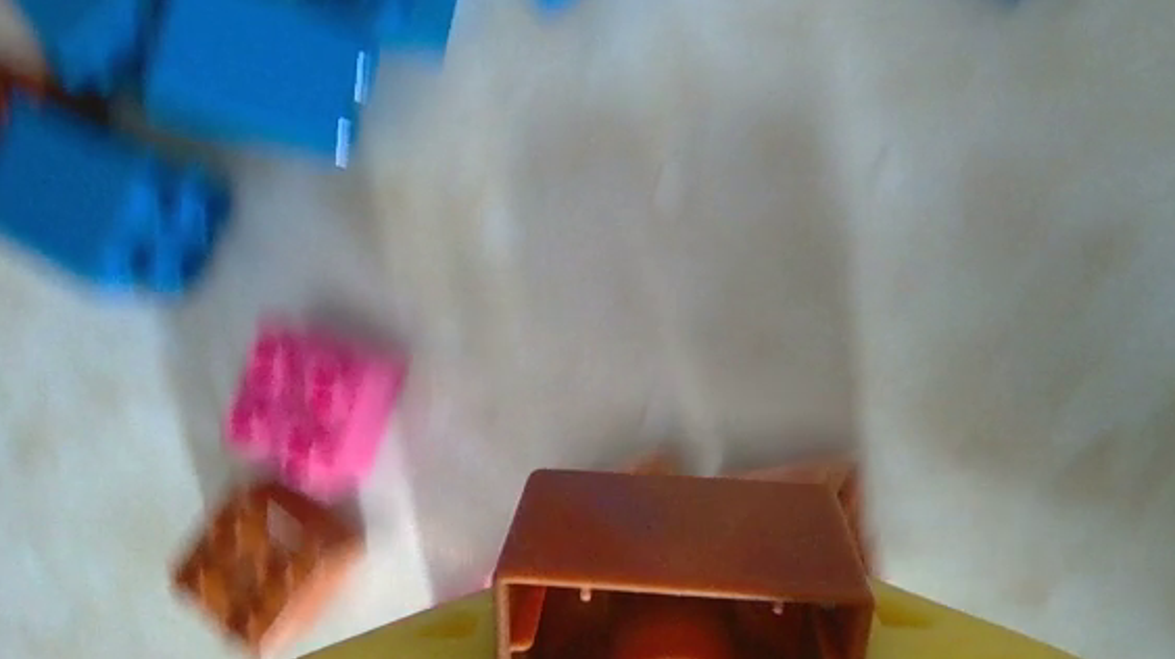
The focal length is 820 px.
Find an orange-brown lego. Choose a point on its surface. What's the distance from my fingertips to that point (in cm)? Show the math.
Where the fingertips would meet: at (652, 627), depth: about 9.3 cm
Orange-brown lego: at (274, 553), depth: about 19.4 cm
Ahead = object depth - fingertip depth = 19.4 - 9.3 = 10.1 cm
Right of the fingertips: about -8.9 cm
Down from the fingertips: about 2.1 cm
Distance = sqrt(ahead^2 + right^2 + down^2) = sqrt(10.1^2 + (-8.9)^2 + 2.1^2) = 13.6 cm
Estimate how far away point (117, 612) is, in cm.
22.2
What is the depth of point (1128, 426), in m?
0.18
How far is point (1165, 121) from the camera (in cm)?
18.0
